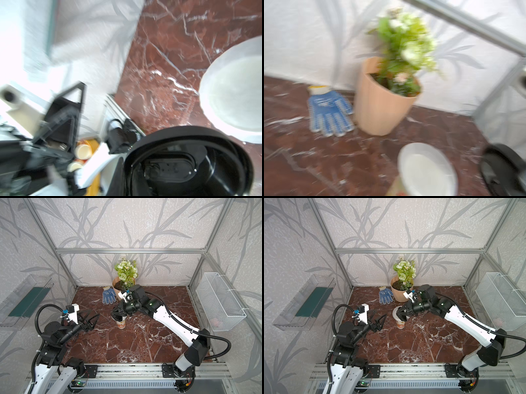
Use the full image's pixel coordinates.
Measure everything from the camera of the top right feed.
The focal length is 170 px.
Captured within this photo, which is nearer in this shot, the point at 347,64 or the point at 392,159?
the point at 392,159

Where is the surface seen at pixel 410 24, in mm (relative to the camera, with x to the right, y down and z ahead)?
(37, -181, 471)

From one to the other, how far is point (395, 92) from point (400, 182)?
0.861 feet

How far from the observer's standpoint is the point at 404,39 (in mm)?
466

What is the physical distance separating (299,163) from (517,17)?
0.923m

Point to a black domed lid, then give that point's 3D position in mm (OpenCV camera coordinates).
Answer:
[504,184], at (103, 78, 168)

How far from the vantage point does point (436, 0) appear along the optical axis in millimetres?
595

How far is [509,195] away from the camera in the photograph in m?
0.163

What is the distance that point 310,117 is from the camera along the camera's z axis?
0.496 meters

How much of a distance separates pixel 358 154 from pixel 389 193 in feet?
0.562

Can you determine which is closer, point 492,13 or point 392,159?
point 392,159

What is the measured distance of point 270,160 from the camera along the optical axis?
0.354 meters

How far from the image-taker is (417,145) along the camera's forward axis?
1.132ft

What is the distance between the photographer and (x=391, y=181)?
0.458m

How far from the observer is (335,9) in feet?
1.777

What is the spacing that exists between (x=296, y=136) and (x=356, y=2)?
0.424 m

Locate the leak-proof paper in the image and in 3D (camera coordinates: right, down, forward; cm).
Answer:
(426,172), at (5.7, 12.8, 31.2)

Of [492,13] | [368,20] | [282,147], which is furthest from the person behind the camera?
[492,13]

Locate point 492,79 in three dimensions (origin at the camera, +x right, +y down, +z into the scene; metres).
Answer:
(0.491, -0.086, 0.934)
